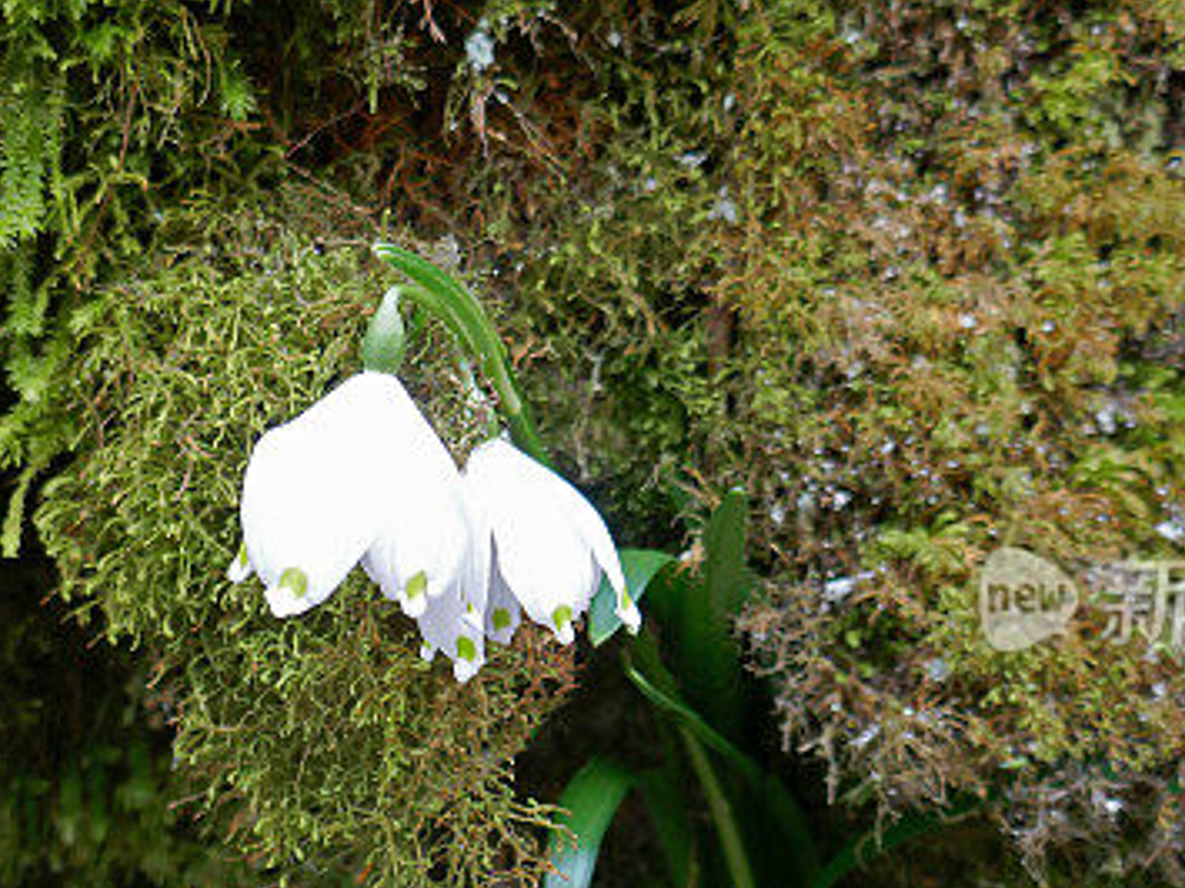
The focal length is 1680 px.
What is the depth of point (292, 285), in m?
0.17
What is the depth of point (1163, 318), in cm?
18.6
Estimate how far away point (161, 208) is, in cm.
17.8
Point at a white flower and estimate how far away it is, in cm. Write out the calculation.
Position in the image: (352, 502)
Endpoints: (228, 569), (445, 452)
Span in pixels = sqrt((445 - 228)^2 + (569 - 452)^2) = 247 px
Real span: about 2.1 cm
Depth = focal length * real span / span in pixels = 1680 * 2.1 / 247 = 14.3 cm
